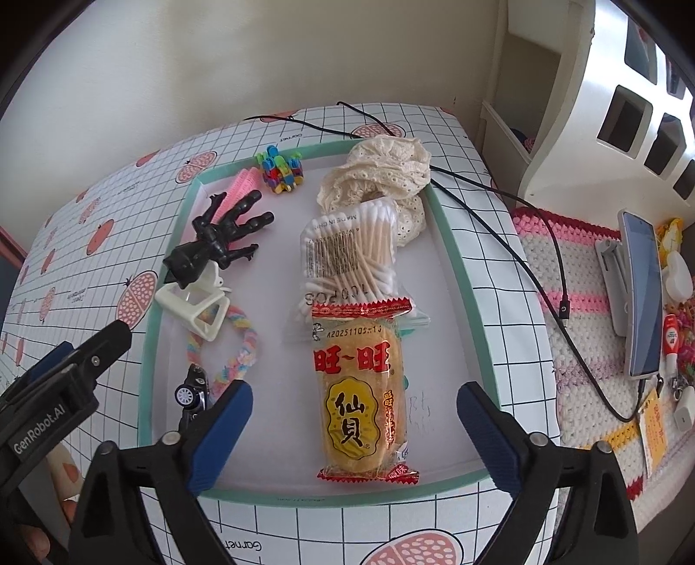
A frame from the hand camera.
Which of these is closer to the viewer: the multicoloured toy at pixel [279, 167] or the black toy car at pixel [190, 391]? black toy car
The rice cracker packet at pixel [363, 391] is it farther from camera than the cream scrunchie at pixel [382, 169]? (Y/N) N
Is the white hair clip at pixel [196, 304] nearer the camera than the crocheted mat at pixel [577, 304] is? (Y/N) Y
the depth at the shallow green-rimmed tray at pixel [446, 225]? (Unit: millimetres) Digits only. 180
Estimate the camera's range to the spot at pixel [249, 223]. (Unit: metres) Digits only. 0.199
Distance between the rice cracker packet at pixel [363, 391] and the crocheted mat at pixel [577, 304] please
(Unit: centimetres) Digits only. 22.3
